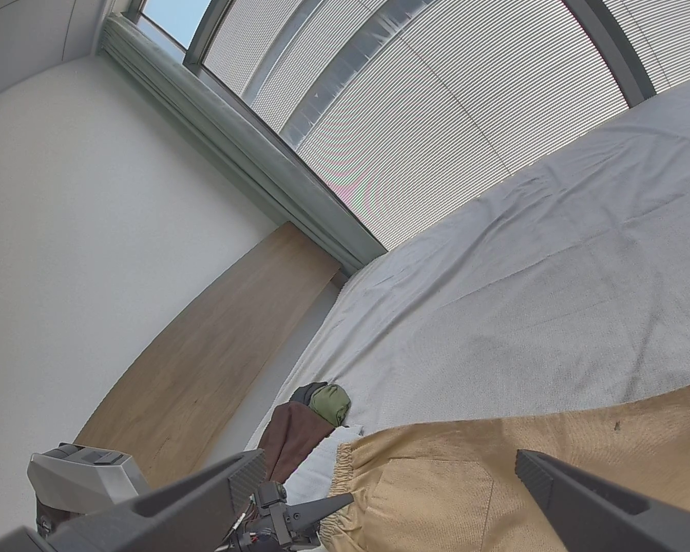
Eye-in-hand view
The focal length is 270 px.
Q1. I'd like the distance from the camera to the spot at pixel (394, 83).
A1. 99.7 cm

Q2. Estimate depth: the spot at pixel (618, 258).
A2. 25.5 cm

Q3. Okay, the spot at pixel (490, 469) versus the spot at pixel (224, 271): which one's closer to the camera?
A3. The spot at pixel (490, 469)

Q4. How far does the spot at pixel (528, 113) sit from the spot at pixel (394, 83)?
A4. 55.1 cm

Q5. Give the depth of the spot at pixel (379, 401) relative to the camera.
A5. 46.7 cm

